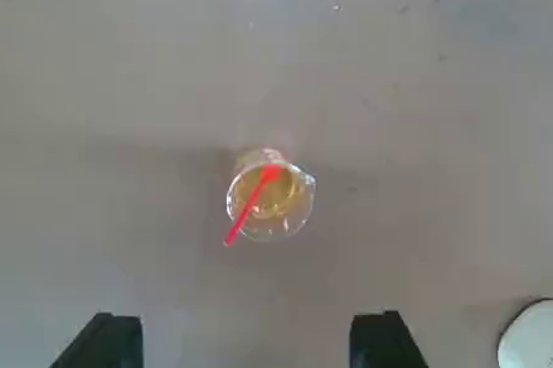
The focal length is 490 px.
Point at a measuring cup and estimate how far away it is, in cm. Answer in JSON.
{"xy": [279, 214], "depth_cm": 50.6}
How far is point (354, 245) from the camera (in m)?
0.565
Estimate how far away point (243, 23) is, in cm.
49.9
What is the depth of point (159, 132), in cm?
51.7
